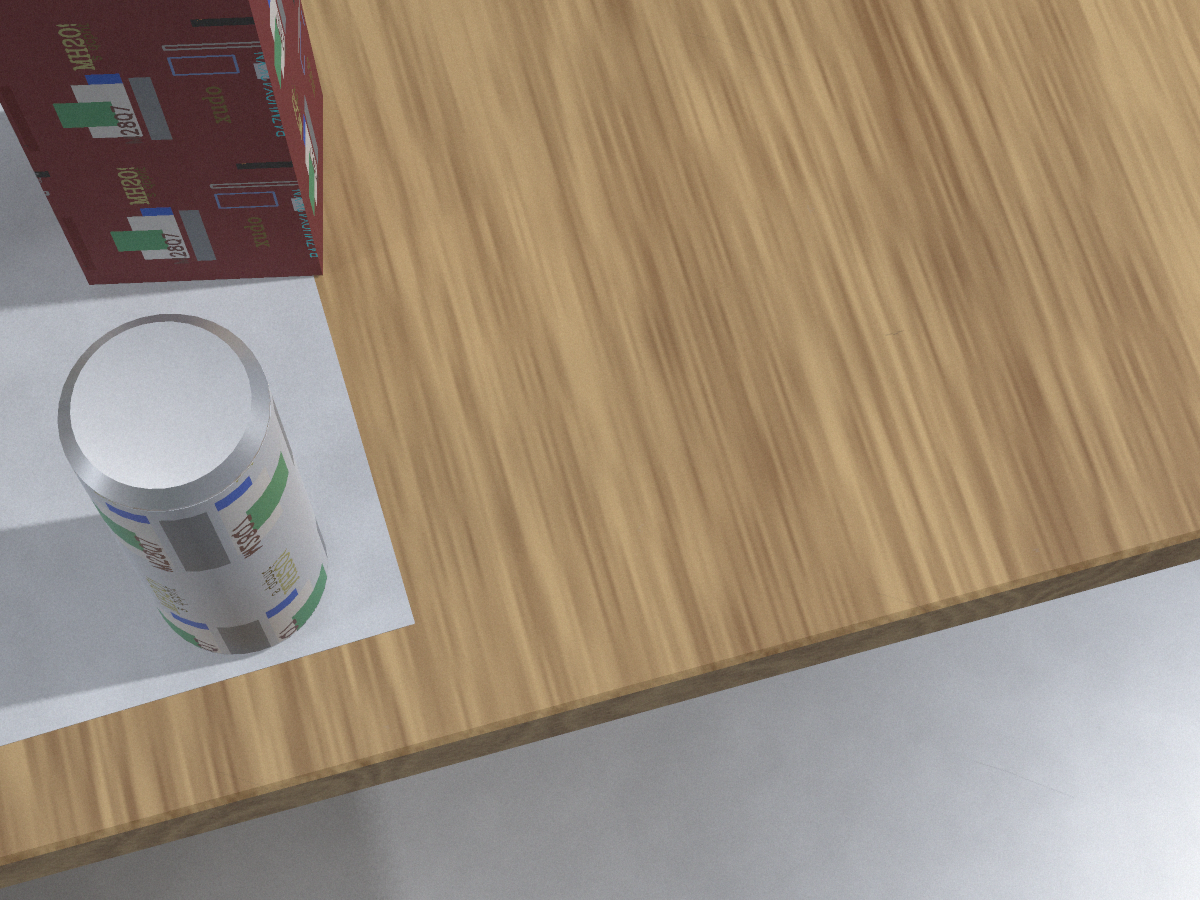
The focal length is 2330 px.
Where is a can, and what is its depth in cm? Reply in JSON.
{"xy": [196, 480], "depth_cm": 56.9}
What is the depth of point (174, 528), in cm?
58.4
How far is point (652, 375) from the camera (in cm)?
72.5
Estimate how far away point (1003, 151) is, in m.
0.753
